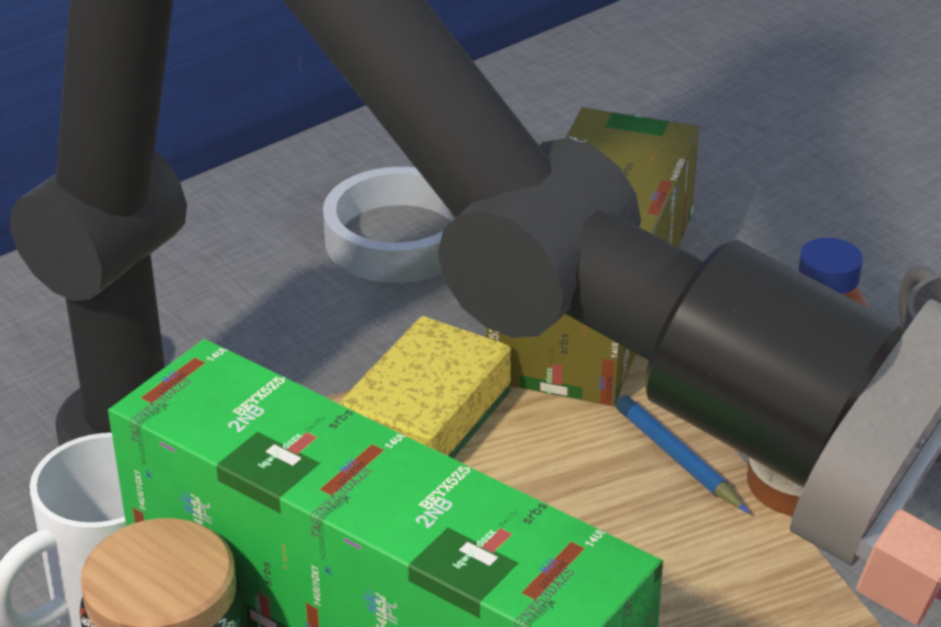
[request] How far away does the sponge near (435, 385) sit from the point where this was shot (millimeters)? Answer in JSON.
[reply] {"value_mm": 1038}
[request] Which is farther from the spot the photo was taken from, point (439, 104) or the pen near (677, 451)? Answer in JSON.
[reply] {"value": "pen near (677, 451)"}
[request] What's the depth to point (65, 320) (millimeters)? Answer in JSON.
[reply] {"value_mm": 1141}
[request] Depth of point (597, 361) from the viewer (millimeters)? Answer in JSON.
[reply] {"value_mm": 1060}
